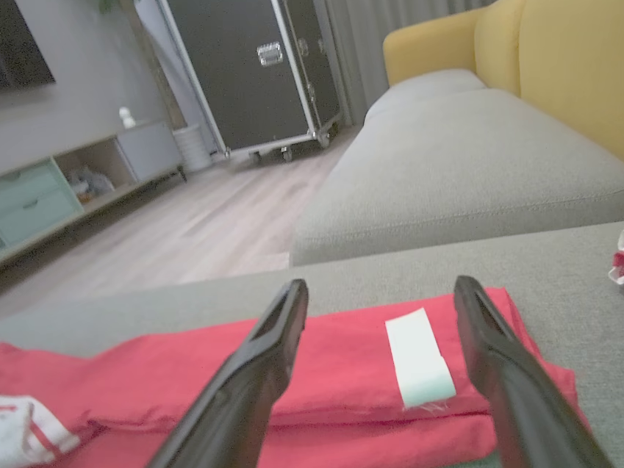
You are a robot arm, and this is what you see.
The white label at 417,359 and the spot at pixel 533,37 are 1.25 metres apart.
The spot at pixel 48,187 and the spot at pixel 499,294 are 2.44 metres apart.
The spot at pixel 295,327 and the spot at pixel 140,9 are 3.80 metres apart.
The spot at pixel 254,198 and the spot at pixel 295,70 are 0.94 metres apart.
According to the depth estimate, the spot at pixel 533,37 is 1.03 metres from the camera.
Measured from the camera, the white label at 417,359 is 0.18 metres away.
